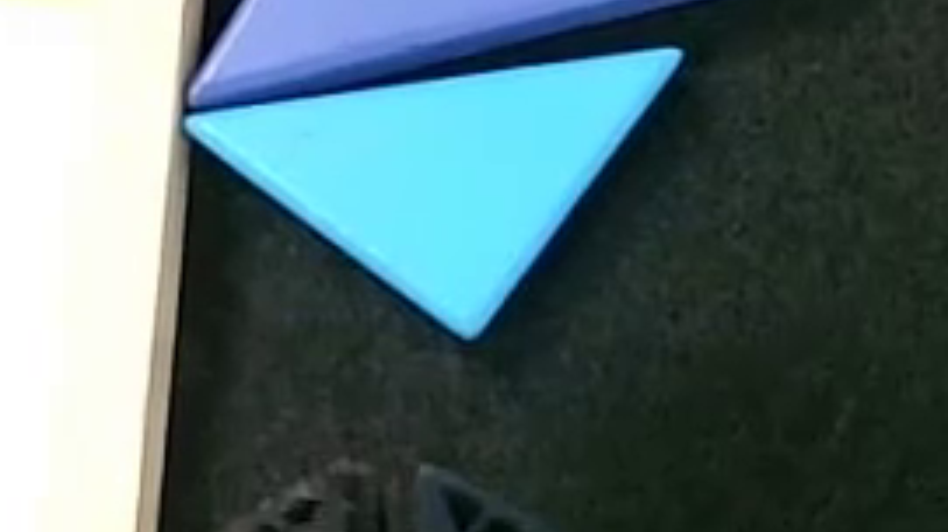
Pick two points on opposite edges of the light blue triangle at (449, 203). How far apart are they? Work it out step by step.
Physical size ≈ 2.5 cm
Edges: (432, 82), (468, 339)
Size in the image = √((468 - 432)² + (339 - 82)²) = 260 px
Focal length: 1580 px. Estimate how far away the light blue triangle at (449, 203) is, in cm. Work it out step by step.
Distance from the camera = focal length · physical size / size in the image = 1580 · 2.5 / 260 = 15.2 cm
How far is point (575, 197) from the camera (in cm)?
15.5
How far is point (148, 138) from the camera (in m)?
0.156
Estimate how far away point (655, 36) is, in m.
0.163
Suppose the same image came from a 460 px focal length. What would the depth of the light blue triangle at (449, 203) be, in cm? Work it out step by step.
Distance from the camera = focal length · physical size / size in the image = 460 · 2.5 / 260 = 4.4 cm
